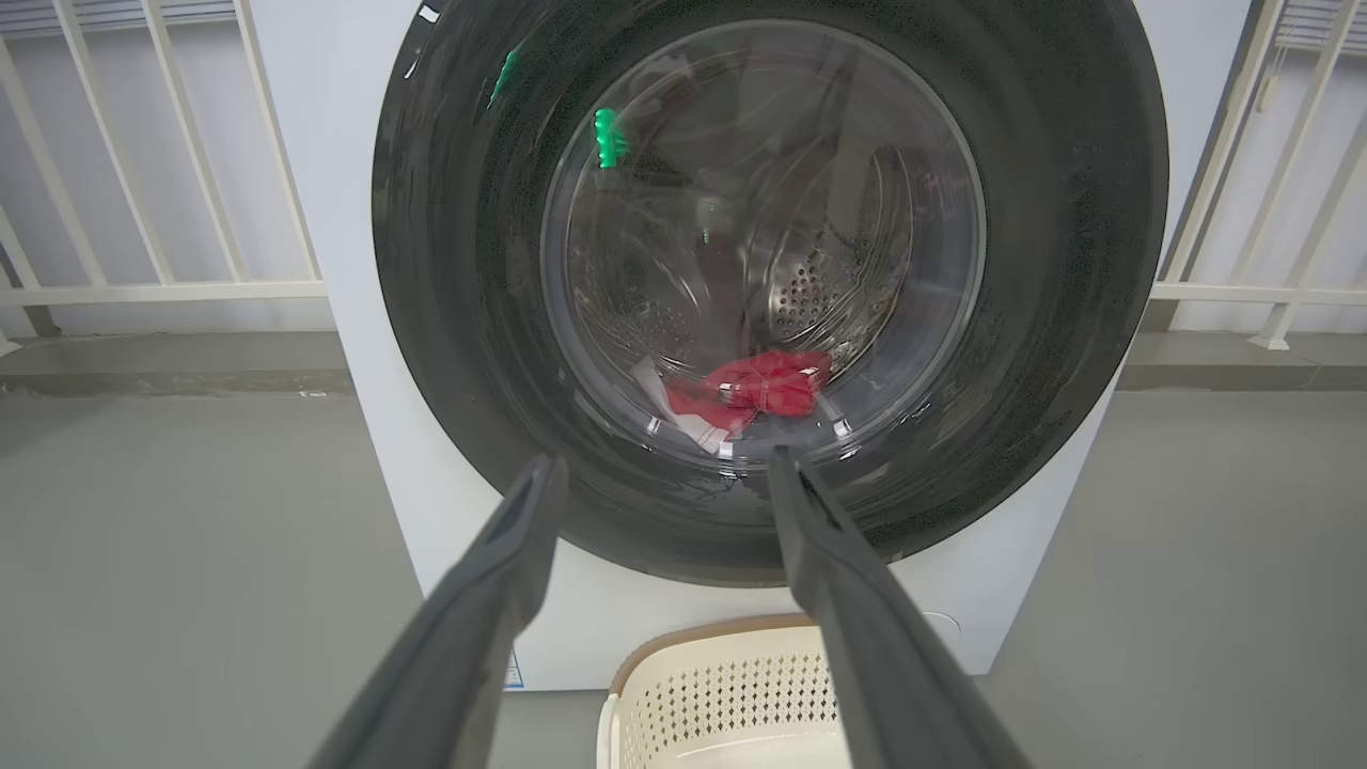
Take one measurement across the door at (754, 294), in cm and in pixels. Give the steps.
Physical span ~ 45.4 cm
Edges: (383, 294), (1148, 294)
Span in the image = 1148 - 383 = 765 px
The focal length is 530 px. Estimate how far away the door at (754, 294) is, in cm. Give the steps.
Depth = focal length * physical span / span in the image = 530 * 45.4 / 765 = 31.5 cm
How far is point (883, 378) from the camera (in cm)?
41.0
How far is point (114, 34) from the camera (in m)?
0.817
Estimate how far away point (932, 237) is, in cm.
35.4
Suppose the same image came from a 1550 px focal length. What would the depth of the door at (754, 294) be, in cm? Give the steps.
Depth = focal length * physical span / span in the image = 1550 * 45.4 / 765 = 92.0 cm
